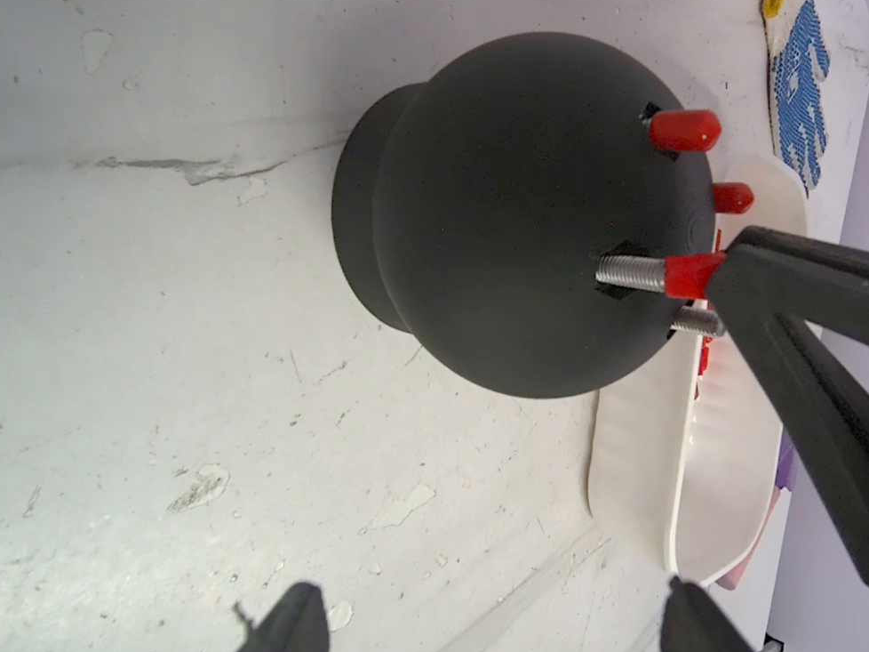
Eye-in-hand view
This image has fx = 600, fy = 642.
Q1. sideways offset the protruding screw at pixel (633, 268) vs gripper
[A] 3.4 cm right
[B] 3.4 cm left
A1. A

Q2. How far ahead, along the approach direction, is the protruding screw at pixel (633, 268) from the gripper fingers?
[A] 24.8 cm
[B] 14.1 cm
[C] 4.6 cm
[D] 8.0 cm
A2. D

